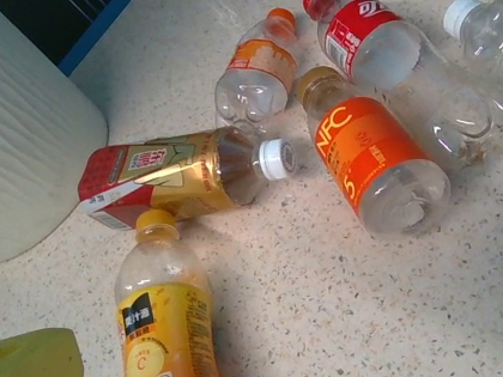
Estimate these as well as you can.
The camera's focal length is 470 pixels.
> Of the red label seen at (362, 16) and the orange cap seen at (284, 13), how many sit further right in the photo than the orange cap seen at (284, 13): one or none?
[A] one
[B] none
A
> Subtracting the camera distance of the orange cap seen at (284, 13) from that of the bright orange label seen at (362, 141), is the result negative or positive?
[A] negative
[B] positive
A
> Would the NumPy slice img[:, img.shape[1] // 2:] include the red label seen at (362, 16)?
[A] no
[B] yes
B
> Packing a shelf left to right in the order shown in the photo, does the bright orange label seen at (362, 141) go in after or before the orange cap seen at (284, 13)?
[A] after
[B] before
A
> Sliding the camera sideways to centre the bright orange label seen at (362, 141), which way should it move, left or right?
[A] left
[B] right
B
